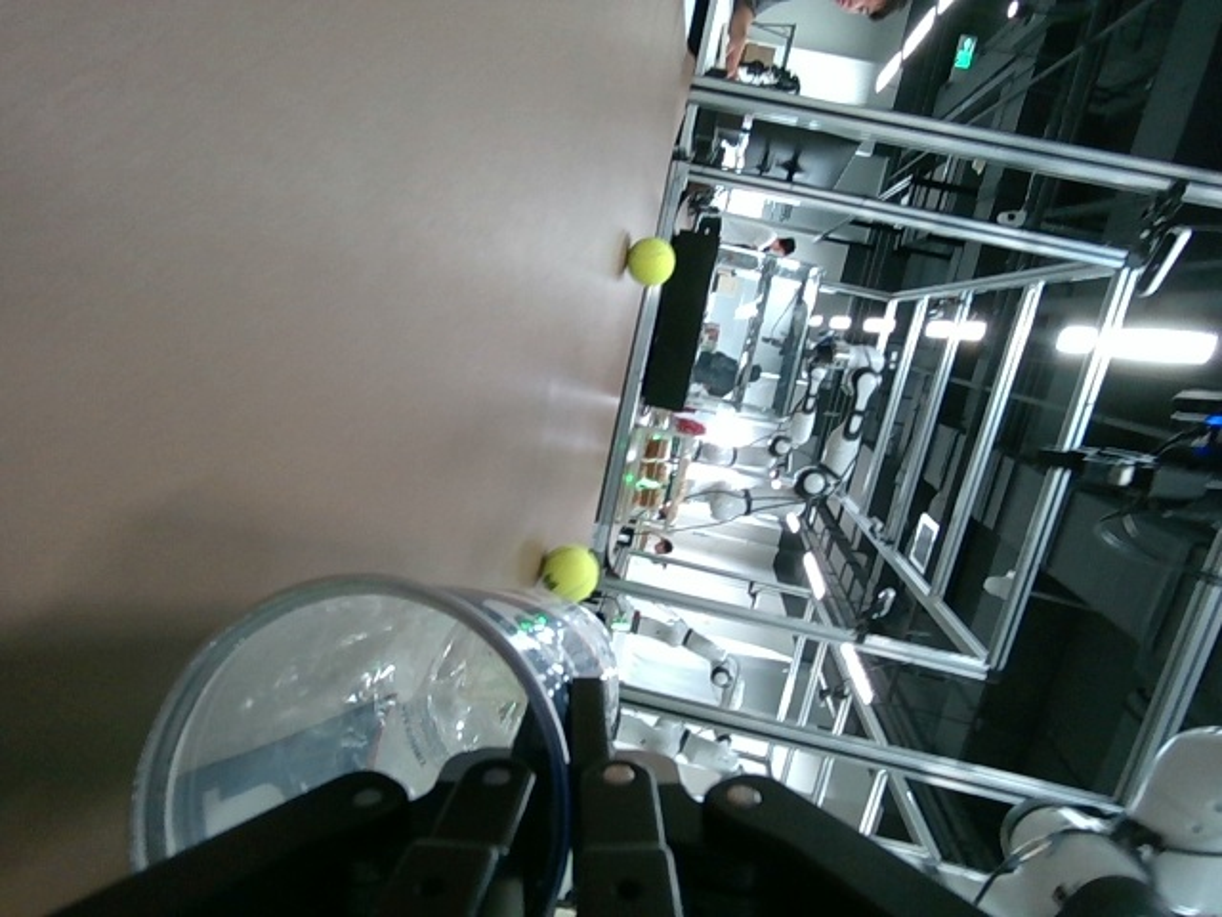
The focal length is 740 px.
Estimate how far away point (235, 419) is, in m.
0.198
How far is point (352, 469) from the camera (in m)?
0.280
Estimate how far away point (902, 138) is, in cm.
127.4
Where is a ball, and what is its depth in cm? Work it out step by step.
Position in the image: (652, 258)
Opposite edges: (652, 237), (652, 285)
Size in pixels = 285 − 237 = 48 px
Real size ≈ 6.5 cm
Distance from the camera = focal length × real size ÷ size in pixels = 740 × 6.5 ÷ 48 = 100.2 cm
